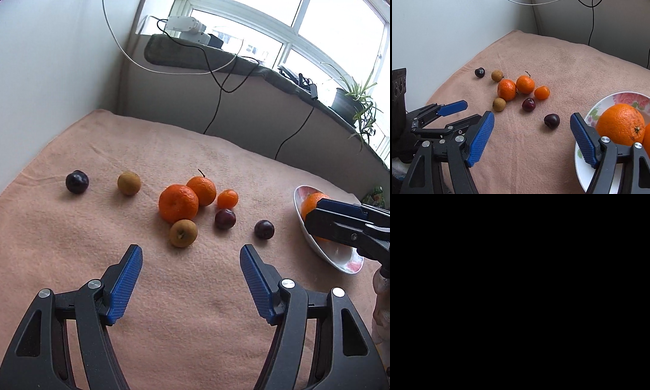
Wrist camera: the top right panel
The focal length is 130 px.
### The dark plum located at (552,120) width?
0.9 inches

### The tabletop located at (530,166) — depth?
6.0 inches

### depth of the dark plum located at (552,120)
7.1 inches

